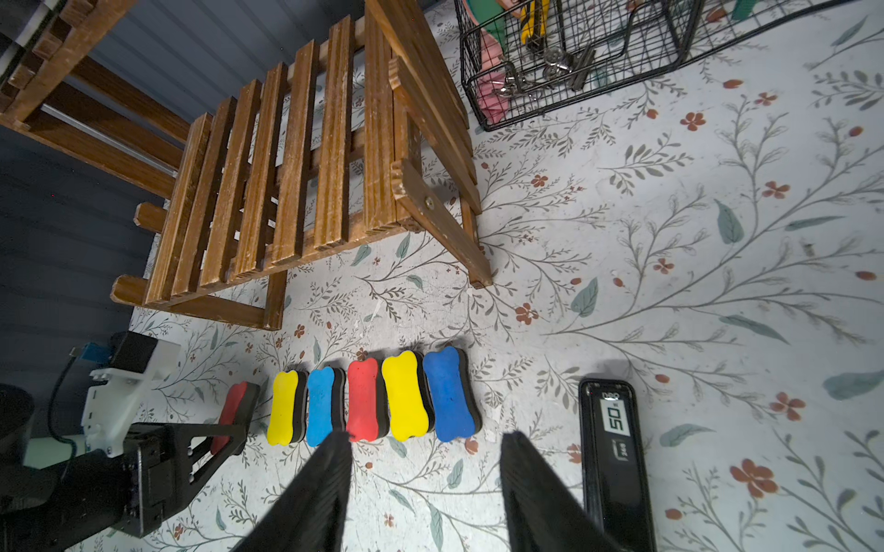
* **width of the yellow eraser at (412, 420):** 4 centimetres
* **the blue eraser at (458, 420) span across:** 3 centimetres
* **direct distance the yellow eraser at (412, 420)–the red eraser at (369, 420):** 5 centimetres
* **the blue eraser at (458, 420) depth value:** 26 centimetres
